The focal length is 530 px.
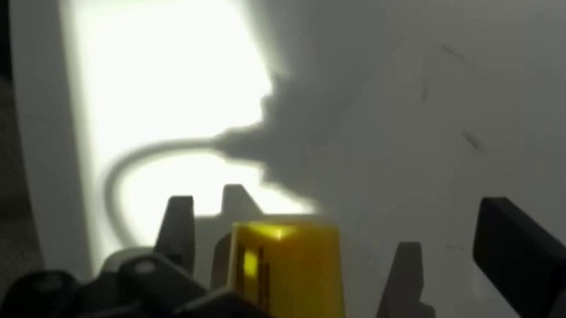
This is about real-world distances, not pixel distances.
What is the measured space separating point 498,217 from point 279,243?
64mm

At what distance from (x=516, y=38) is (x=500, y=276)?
91mm

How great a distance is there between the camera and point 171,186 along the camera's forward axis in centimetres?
20.7

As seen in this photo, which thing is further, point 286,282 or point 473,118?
point 473,118

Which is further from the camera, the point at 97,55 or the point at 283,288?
the point at 97,55

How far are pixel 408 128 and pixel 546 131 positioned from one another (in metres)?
0.05

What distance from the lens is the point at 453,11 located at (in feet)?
0.65

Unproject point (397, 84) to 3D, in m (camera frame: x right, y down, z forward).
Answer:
(0.042, -0.028, 0.201)

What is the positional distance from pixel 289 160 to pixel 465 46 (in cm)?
7.7

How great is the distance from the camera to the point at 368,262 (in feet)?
0.68

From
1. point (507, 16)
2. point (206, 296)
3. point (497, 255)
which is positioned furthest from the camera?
point (507, 16)

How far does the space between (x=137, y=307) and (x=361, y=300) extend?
122 mm

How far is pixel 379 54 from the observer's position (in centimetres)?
20.0

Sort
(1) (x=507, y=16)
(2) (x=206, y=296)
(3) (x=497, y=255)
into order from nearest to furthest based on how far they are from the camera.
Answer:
(2) (x=206, y=296)
(3) (x=497, y=255)
(1) (x=507, y=16)

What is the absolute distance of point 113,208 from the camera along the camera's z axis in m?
0.21

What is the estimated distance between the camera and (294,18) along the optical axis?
200 mm

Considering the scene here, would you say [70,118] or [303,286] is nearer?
[303,286]

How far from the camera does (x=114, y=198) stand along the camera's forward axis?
208 millimetres

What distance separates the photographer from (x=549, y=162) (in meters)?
0.20

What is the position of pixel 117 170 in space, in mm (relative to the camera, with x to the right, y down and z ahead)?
(-67, 5, 207)

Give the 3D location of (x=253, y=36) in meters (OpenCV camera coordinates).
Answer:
(-0.011, -0.047, 0.201)

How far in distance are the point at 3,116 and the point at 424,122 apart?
3.250 feet

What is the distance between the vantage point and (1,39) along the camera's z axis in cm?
97.4
